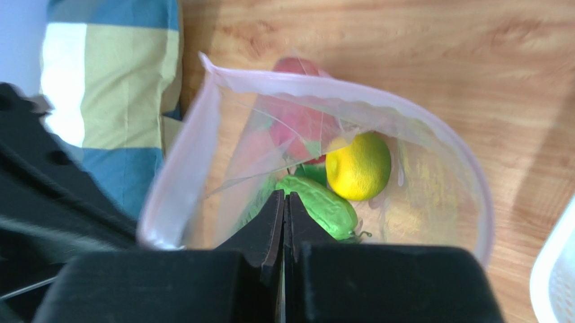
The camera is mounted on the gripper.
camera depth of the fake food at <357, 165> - 0.281 meters
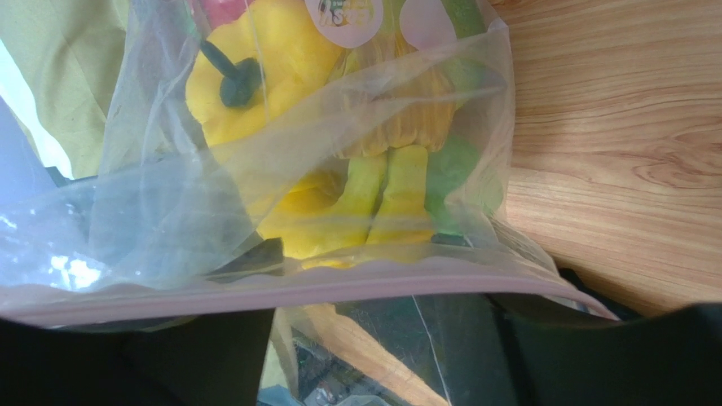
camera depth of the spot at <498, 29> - 0.180 meters
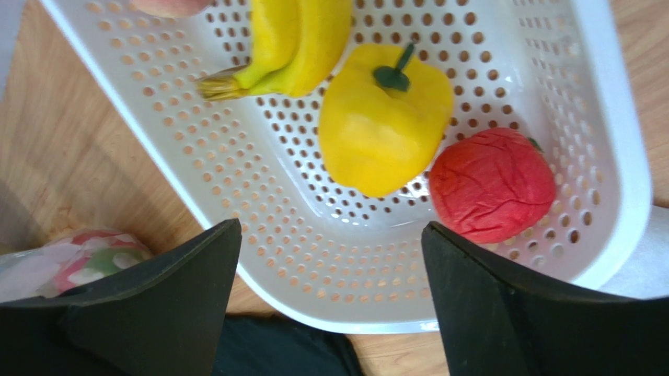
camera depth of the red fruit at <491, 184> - 0.175 meters
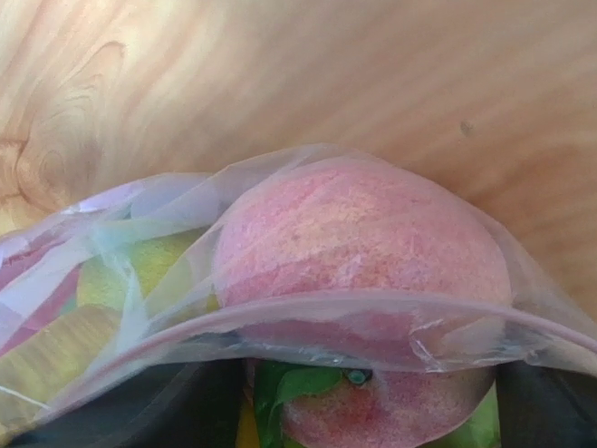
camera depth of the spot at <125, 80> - 0.230 meters
